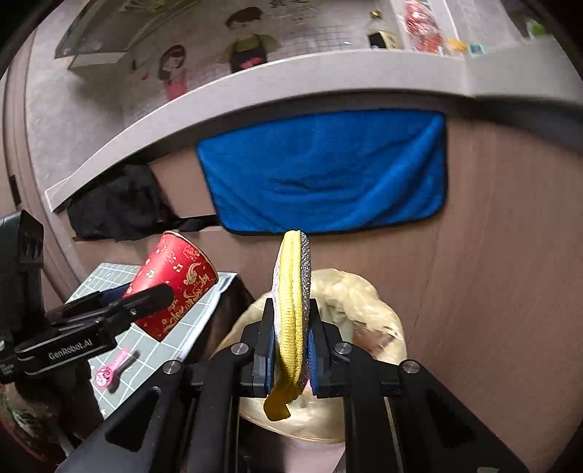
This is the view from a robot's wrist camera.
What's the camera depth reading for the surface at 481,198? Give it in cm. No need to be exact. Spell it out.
Twenty-one centimetres.
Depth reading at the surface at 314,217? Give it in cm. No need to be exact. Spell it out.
Thirty-two centimetres.
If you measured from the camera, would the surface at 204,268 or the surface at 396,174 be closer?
The surface at 204,268.
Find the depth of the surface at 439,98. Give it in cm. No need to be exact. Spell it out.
Nineteen centimetres.
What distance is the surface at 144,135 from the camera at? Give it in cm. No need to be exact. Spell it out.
Twenty-nine centimetres.
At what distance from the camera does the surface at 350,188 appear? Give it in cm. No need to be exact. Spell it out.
Twenty-nine centimetres.
